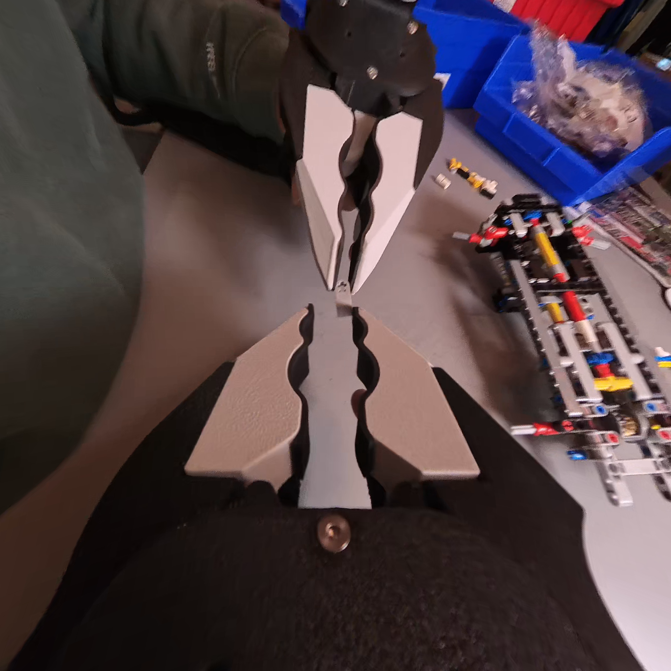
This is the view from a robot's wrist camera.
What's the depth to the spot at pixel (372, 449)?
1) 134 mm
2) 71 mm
2
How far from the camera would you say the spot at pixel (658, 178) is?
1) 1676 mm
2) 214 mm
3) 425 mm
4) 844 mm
1
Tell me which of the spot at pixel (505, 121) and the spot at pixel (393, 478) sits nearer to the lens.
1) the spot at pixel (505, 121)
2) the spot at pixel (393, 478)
2
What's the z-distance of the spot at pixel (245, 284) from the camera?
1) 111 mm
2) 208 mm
2
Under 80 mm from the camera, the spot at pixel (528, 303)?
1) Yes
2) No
2
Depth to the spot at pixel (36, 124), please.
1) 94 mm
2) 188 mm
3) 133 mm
3
